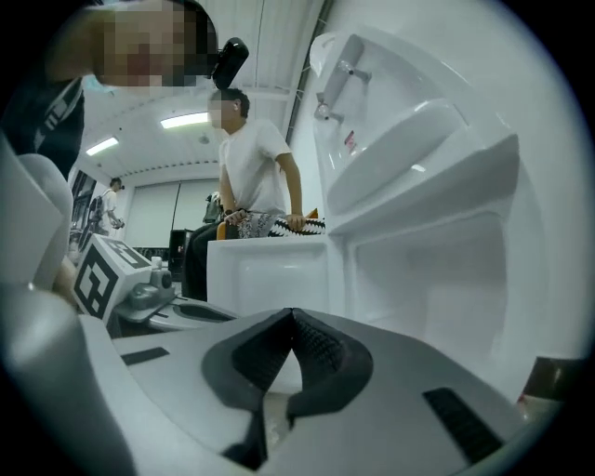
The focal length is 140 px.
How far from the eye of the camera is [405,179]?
108mm

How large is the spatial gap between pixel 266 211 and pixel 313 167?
81.9 centimetres

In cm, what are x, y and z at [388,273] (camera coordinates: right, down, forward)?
(19.9, 7.4, 27.2)

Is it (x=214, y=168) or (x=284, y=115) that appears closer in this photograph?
(x=284, y=115)

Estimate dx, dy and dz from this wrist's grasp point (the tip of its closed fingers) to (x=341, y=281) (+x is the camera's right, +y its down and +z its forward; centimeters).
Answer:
(9.8, 3.2, 16.7)

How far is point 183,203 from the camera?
296.4 cm

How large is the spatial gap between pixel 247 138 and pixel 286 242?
702mm

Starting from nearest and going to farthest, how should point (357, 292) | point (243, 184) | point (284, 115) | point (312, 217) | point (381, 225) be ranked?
1. point (381, 225)
2. point (357, 292)
3. point (243, 184)
4. point (312, 217)
5. point (284, 115)

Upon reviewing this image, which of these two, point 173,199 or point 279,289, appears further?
point 173,199

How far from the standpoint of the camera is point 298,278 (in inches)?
12.20

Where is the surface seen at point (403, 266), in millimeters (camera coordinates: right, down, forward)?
(244, 61, 273)

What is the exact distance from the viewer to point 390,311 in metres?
0.260

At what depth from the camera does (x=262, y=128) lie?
2.034 ft

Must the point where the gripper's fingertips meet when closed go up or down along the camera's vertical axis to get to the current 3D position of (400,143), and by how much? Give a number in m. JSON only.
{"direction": "up", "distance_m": 0.139}

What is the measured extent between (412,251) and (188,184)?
4468 millimetres

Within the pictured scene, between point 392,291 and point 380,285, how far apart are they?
0.039 m

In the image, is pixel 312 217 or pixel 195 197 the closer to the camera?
pixel 312 217

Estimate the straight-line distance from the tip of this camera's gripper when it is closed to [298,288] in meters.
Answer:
0.208

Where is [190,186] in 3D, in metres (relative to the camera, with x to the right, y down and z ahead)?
(-2.813, -1.409, 3.068)

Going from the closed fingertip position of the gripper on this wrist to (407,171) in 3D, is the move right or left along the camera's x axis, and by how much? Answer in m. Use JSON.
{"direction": "right", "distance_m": 0.111}

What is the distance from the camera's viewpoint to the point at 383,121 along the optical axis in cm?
15.4

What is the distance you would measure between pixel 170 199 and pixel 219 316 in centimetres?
434.2

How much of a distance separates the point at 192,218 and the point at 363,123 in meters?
3.862

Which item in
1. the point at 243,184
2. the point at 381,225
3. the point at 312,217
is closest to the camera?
the point at 381,225

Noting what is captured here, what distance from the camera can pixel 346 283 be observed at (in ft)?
0.890

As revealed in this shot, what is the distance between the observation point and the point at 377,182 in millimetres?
137

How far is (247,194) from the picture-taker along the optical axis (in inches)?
28.93
